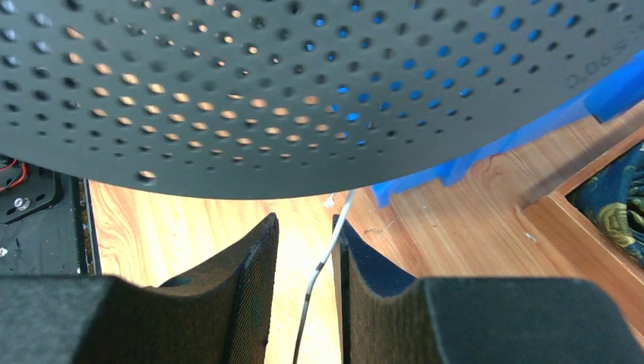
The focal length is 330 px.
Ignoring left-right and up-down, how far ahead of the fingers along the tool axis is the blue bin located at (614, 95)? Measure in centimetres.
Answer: 12.1 cm
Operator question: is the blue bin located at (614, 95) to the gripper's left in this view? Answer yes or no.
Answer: no
